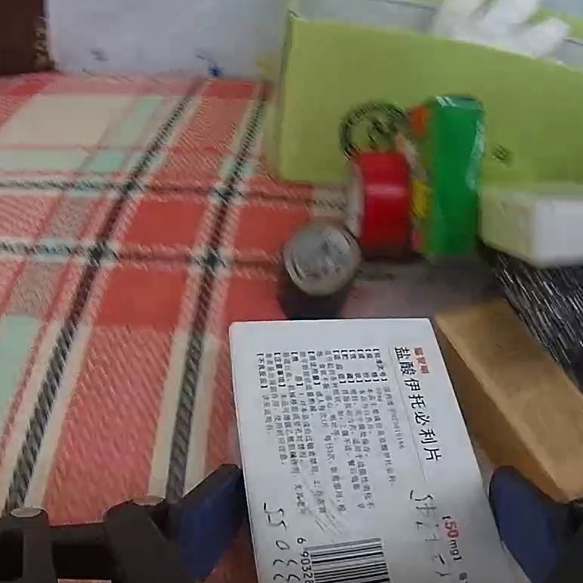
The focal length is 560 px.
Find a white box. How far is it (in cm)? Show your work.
Position in the image: (352, 434)
Endpoints: (245, 490), (478, 465)
Apparent size = √((478 - 245)² + (490 - 465)²) = 234 px
Real size ≈ 6.1 cm
Distance from the camera = focal length × real size / apparent size = 560 × 6.1 / 234 = 14.6 cm
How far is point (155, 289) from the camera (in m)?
0.211
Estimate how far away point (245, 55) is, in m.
0.379
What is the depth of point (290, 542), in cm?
12.8
